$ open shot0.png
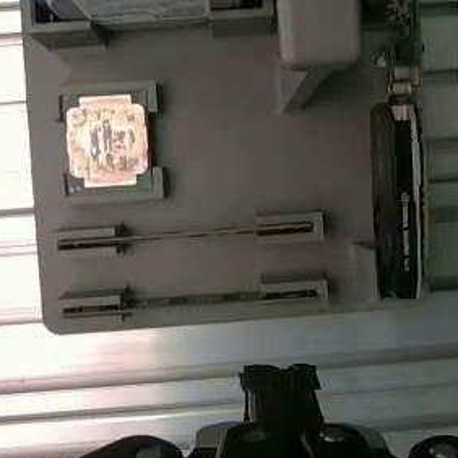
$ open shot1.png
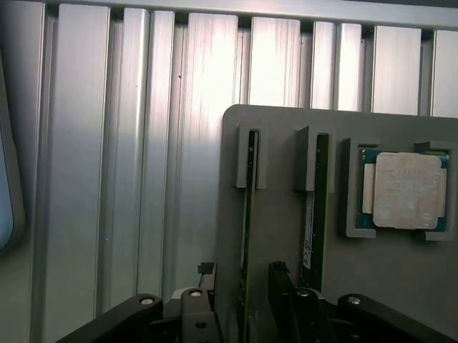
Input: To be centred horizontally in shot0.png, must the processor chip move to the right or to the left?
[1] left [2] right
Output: 2
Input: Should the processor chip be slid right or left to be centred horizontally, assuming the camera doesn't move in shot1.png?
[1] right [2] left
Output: 2
